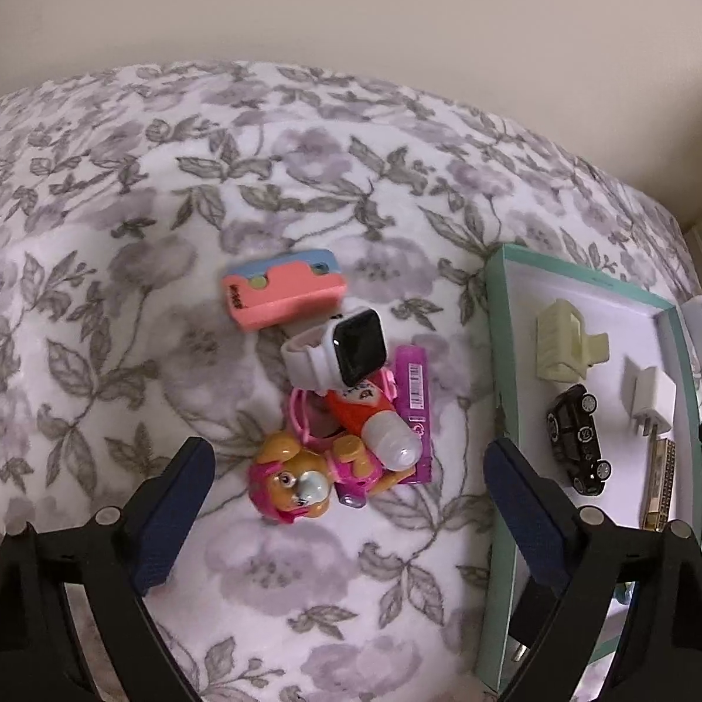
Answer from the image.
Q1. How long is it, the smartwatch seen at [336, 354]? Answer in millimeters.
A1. Roughly 50 mm.

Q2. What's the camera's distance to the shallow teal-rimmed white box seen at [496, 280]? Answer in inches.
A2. Roughly 9.1 in.

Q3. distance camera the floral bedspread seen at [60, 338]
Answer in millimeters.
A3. Roughly 188 mm.

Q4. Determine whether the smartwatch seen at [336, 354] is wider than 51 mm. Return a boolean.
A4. False

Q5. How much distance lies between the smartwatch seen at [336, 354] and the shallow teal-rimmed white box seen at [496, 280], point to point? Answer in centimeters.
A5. Roughly 13.8 cm.

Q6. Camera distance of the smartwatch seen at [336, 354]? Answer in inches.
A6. Roughly 6.3 in.

